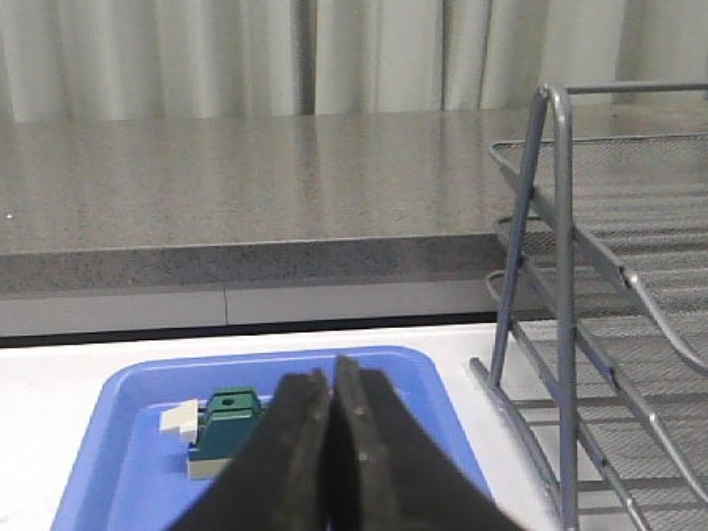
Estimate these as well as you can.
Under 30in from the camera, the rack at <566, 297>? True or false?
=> True.
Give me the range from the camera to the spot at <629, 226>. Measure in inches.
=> ~21.6in.
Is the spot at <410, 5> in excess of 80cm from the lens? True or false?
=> True.
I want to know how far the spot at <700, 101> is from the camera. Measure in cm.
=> ~127.8cm.
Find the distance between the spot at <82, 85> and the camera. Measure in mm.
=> ~1184mm.
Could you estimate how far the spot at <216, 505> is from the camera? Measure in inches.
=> ~3.0in.
